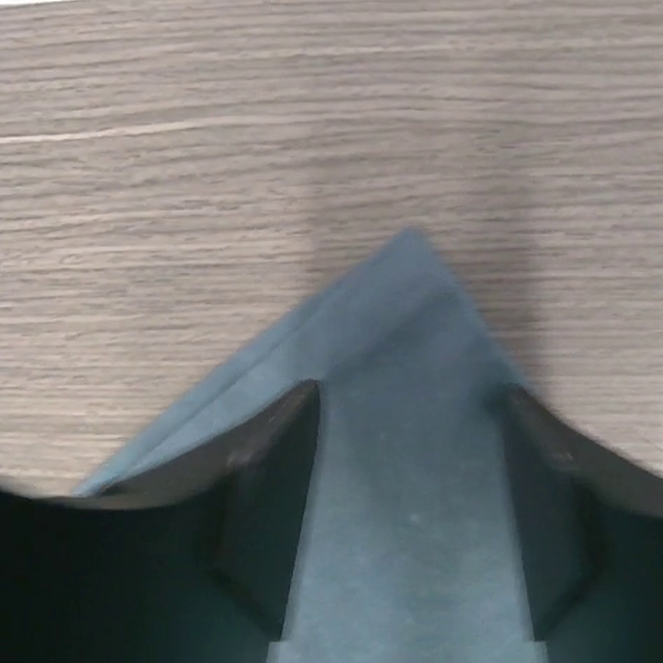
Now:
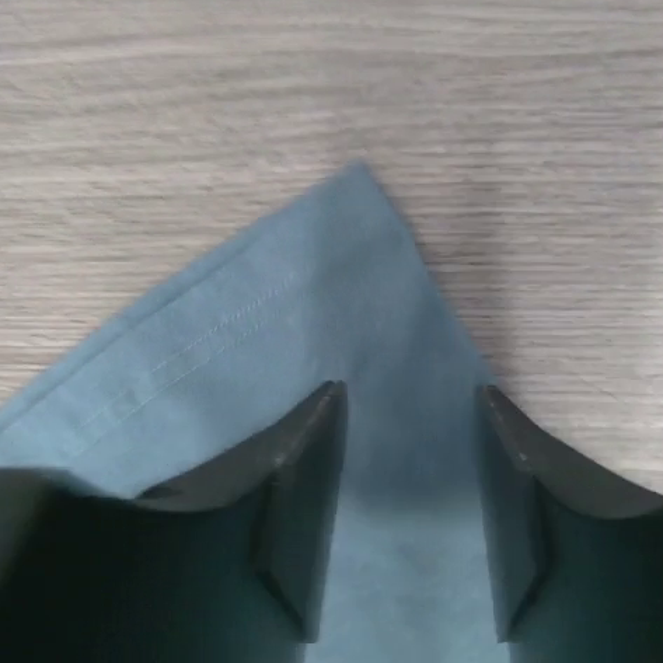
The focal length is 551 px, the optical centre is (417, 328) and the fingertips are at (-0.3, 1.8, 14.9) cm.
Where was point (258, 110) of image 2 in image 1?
[319, 178]
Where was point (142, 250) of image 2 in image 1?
[200, 318]
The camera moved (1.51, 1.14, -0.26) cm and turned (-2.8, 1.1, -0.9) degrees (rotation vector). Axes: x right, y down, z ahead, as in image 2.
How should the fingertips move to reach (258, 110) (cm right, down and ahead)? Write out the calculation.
Same point in image 1: (319, 178)
Lens distortion: small
With the camera's turn undone = (319, 178) rotated by (2.8, -1.1, 0.9) degrees = (309, 146)
Parallax in x = 309 − 258 = 51 px
Pixels from centre = 309 − 417 = -108 px
Depth = (focal length × move right − pixels from centre × move ahead) / parallax = (551 × 1.51 − (-108) × (-0.26)) / 51 = (832.01 − 28.08) / 51 = 803.93 / 51 = 15.8 cm
Right of the camera = (x − centre x) × depth / focal length = (258 − 417) × 15.8 / 551 = -4.6 cm
Down from the camera = (y − centre y) × depth / focal length = (110 − 328) × 15.8 / 551 = -6.3 cm
Offset = (right, down, depth) − fingertips = (-4.6, -6.3, 15.8) − (-0.3, 1.8, 14.9) = (-4.3, -8.1, 0.9) cm
If I closed now, would that point be between the fingertips? no
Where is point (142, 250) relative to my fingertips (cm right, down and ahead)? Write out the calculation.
Same point in image 1: (200, 318)
Lens distortion: small
With the camera's turn undone = (200, 318) rotated by (2.8, -1.1, 0.9) degrees = (188, 287)
Parallax in x = 188 − 142 = 46 px
Pixels from centre = 188 − 417 = -229 px
Depth = (focal length × move right − pixels from centre × move ahead) / parallax = (551 × 1.51 − (-229) × (-0.26)) / 46 = (832.01 − 59.54) / 46 = 772.47 / 46 = 16.8 cm
Right of the camera = (x − centre x) × depth / focal length = (142 − 417) × 16.8 / 551 = -8.4 cm
Down from the camera = (y − centre y) × depth / focal length = (250 − 328) × 16.8 / 551 = -2.4 cm
Offset = (right, down, depth) − fingertips = (-8.4, -2.4, 16.8) − (-0.3, 1.8, 14.9) = (-8.1, -4.2, 1.9) cm
If I closed now, would that point be between the fingertips? no
